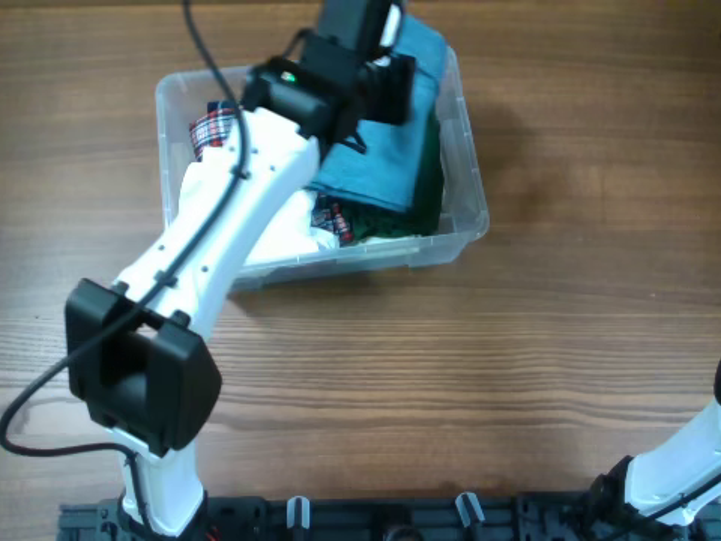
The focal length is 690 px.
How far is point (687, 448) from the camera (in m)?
0.594
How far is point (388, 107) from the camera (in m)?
0.691
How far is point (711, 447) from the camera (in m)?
0.555
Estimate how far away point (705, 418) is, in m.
0.576
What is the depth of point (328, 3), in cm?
55.0
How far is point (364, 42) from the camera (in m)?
0.574
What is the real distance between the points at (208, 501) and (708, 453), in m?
0.473
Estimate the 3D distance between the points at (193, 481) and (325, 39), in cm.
42.1
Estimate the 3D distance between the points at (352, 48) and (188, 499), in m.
0.441
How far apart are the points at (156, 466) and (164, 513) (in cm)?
10.6
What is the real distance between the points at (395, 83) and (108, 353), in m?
0.377
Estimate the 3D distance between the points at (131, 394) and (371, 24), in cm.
34.7
